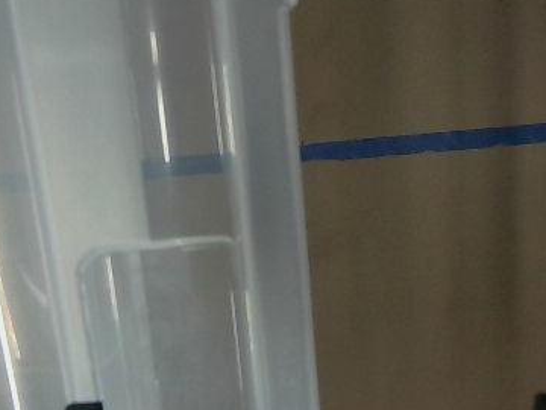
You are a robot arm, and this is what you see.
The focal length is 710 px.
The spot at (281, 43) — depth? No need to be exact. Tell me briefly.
In this image, the depth of the spot at (281, 43) is roughly 33 centimeters.
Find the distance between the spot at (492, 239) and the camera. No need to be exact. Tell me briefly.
Seen from the camera, the spot at (492, 239) lies at a depth of 36 centimeters.
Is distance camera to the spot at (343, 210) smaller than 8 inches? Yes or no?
No
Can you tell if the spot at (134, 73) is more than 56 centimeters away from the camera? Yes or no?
No
